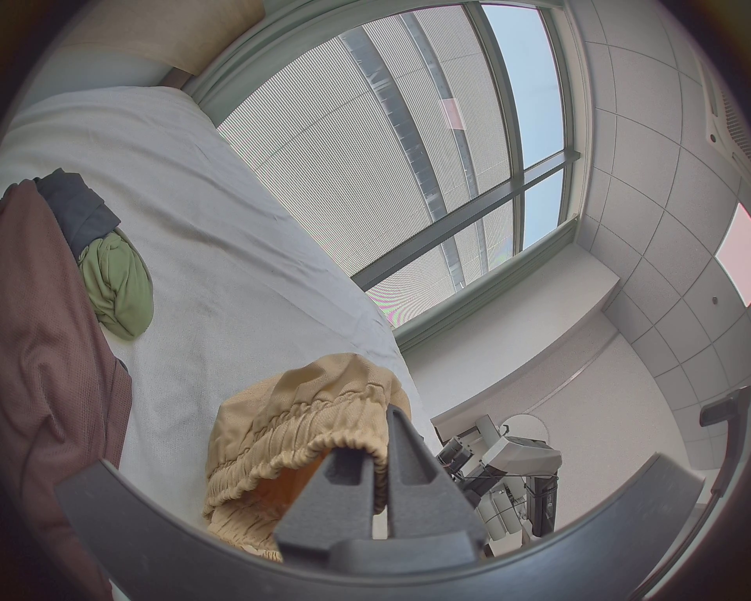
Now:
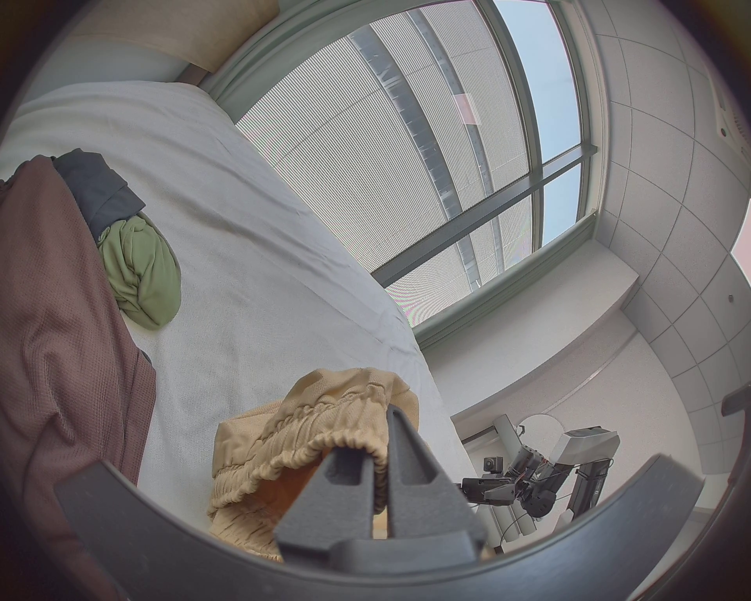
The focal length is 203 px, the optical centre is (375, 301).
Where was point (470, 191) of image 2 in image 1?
[455, 194]
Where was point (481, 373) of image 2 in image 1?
[462, 375]
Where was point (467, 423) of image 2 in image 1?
[448, 424]
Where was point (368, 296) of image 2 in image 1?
[345, 301]
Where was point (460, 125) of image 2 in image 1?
[447, 129]
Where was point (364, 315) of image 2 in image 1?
[340, 320]
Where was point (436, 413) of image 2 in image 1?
[417, 416]
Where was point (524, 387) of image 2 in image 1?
[506, 387]
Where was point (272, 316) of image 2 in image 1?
[241, 324]
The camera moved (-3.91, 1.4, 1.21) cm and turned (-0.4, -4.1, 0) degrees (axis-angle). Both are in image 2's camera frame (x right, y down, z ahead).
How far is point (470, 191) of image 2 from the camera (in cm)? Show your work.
Match in image 1: (455, 194)
Lens distortion: too large to triangulate
Estimated depth ≈ 132.8 cm
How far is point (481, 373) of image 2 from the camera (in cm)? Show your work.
Match in image 1: (462, 375)
Lens distortion: too large to triangulate
Estimated depth ≈ 183.6 cm
